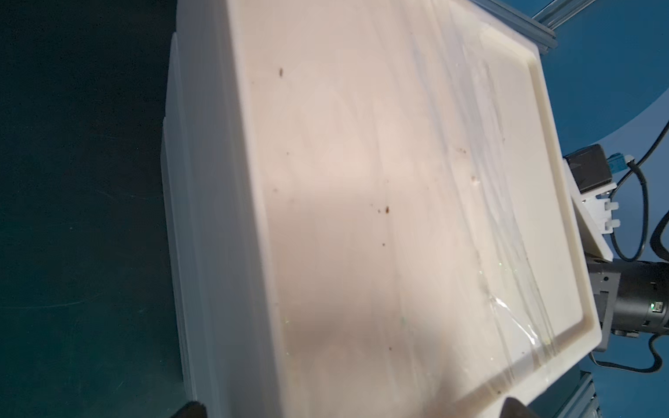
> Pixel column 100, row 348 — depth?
Estimated at 0.220 m.
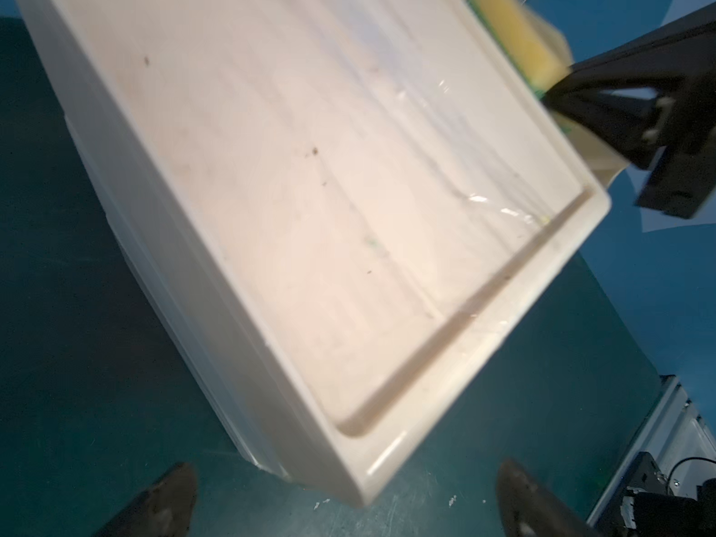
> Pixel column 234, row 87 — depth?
Estimated at 0.093 m.
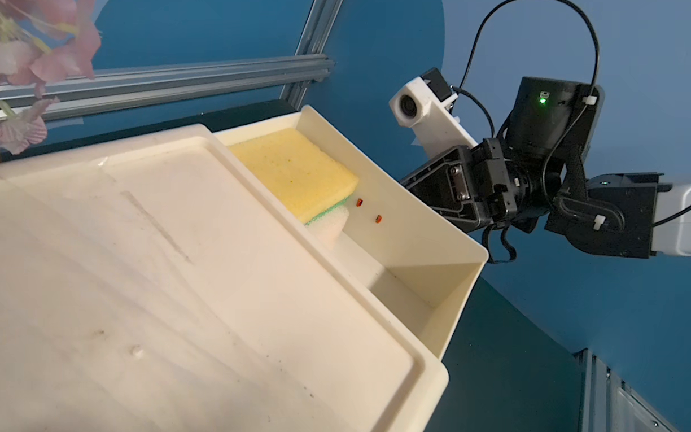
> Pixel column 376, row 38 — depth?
Estimated at 0.667 m.
